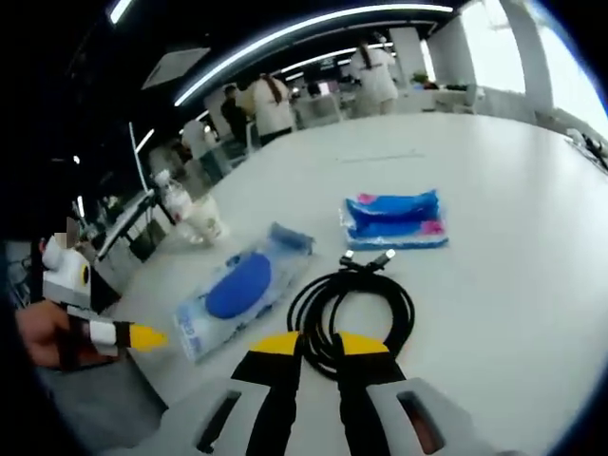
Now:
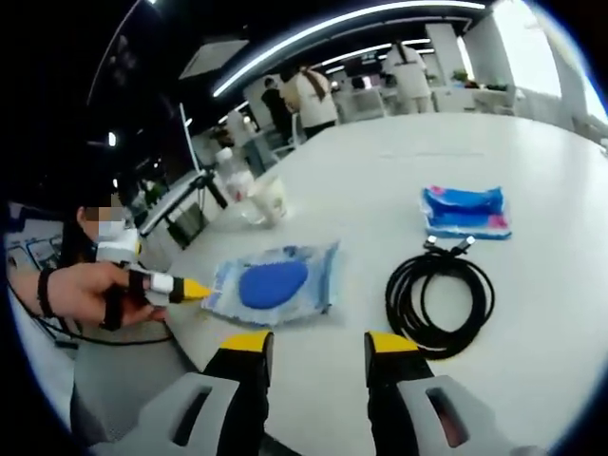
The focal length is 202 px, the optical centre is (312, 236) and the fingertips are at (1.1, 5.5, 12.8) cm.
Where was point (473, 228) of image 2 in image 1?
[402, 237]
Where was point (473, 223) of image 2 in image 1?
[402, 232]
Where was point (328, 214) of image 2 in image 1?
[258, 230]
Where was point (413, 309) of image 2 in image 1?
[322, 331]
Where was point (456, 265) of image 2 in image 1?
[374, 281]
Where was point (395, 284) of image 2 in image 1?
[296, 308]
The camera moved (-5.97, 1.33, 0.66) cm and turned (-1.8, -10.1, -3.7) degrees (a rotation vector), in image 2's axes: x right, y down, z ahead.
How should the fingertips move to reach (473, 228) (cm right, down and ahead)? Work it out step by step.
In image 1: (402, 237)
Lens distortion: too large to triangulate
Depth ≈ 19.5 cm
Right of the camera ≈ 20.3 cm
Down from the camera ≈ -1.1 cm
From the fingertips = (right, down, depth) - fingertips = (20.3, -1.1, 19.5) - (1.1, 5.5, 12.8) = (19.2, -6.6, 6.7) cm
Would closing now pinch that exact spot? no
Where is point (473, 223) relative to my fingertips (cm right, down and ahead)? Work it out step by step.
In image 1: (402, 232)
Lens distortion: too large to triangulate
Depth ≈ 19.9 cm
Right of the camera ≈ 20.7 cm
Down from the camera ≈ -1.7 cm
From the fingertips = (right, down, depth) - fingertips = (20.7, -1.7, 19.9) - (1.1, 5.5, 12.8) = (19.6, -7.2, 7.1) cm
Would closing now pinch that exact spot? no
